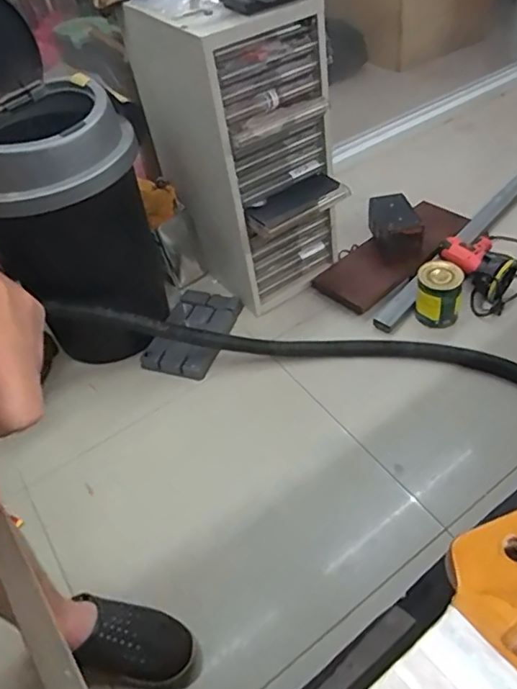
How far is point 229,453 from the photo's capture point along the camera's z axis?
1325 millimetres

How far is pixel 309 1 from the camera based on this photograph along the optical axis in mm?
1045

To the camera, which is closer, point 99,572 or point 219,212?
point 99,572

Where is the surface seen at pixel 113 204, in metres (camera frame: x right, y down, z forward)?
(-0.324, -0.315, 1.284)

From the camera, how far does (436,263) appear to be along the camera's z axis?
1.361 metres

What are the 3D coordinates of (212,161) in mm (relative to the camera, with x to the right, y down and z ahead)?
(-98, -397, 1222)

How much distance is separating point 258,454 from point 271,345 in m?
0.252

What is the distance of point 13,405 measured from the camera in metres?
0.261

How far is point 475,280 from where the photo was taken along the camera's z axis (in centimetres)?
141.2

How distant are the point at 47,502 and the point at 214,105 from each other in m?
0.873

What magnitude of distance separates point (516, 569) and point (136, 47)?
1320 millimetres

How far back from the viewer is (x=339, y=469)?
1220 mm

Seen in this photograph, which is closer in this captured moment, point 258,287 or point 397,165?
point 258,287

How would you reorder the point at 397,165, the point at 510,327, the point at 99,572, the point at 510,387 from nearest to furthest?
the point at 99,572 → the point at 510,387 → the point at 510,327 → the point at 397,165

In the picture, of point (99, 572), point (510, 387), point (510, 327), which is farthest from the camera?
point (510, 327)

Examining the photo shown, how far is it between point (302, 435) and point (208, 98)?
0.735 m

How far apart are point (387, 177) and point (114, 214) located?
92.8 cm

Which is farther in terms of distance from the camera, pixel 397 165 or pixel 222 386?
pixel 397 165

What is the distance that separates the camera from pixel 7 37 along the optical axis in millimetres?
1154

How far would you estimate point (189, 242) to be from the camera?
159.2 cm

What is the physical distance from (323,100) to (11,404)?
1.116 meters

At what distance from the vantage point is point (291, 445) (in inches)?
50.66

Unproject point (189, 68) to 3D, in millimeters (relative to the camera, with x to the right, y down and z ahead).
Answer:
(-135, -540, 1096)
